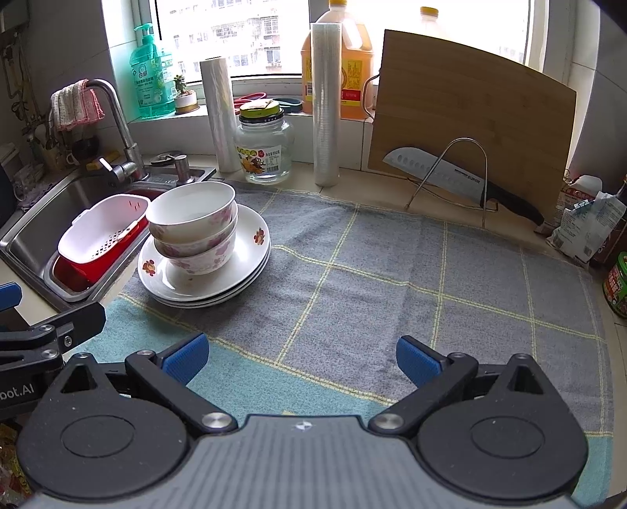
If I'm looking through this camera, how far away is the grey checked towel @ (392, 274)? Approx. 37.2 centimetres
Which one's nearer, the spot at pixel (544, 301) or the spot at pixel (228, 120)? The spot at pixel (544, 301)
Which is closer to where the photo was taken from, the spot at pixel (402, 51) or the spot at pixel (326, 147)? The spot at pixel (402, 51)
